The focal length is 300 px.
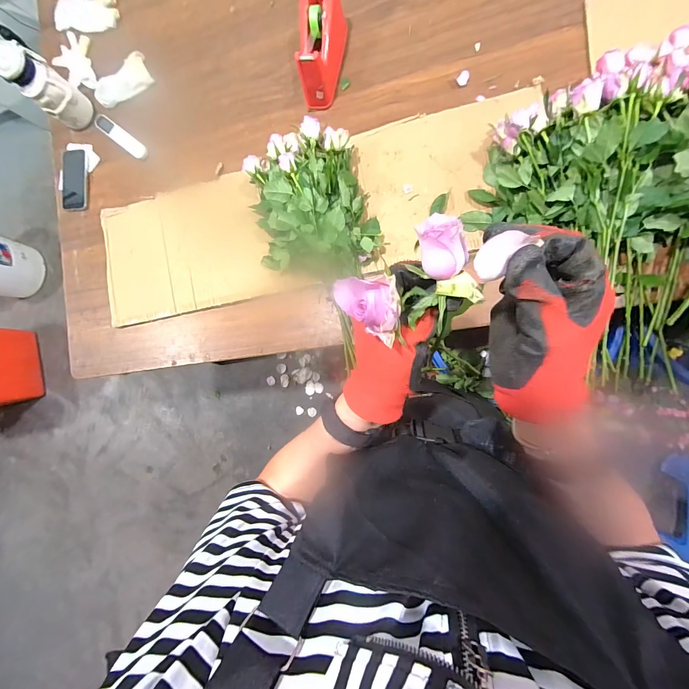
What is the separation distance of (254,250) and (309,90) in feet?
1.23

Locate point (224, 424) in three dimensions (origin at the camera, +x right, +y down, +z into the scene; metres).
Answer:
(-0.589, 0.393, 1.466)

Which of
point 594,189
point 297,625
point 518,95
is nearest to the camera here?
point 297,625

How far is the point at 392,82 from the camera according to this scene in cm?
68.7

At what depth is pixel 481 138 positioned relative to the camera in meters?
0.62

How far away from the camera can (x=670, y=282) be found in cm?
54.6

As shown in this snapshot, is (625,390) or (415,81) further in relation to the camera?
(625,390)

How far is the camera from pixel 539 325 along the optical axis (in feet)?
0.63

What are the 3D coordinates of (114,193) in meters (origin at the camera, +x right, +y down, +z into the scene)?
(-0.648, -0.426, 0.845)

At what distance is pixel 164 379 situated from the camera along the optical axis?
148.7 cm

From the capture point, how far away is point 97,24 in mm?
949

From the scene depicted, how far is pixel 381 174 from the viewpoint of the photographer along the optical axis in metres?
0.65

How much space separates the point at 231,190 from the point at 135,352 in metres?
0.47

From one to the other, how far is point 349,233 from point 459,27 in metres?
0.53

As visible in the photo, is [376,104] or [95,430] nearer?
[376,104]

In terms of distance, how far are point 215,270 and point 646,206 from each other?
842mm

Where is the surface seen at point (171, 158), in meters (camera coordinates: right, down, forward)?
(-0.474, -0.509, 0.820)

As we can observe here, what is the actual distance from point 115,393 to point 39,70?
130.6 cm

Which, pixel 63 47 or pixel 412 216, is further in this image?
pixel 63 47

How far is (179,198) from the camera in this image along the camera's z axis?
0.77 m

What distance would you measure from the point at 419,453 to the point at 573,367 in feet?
0.61

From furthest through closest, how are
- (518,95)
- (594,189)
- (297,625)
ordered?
(518,95)
(594,189)
(297,625)

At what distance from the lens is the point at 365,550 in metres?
0.21
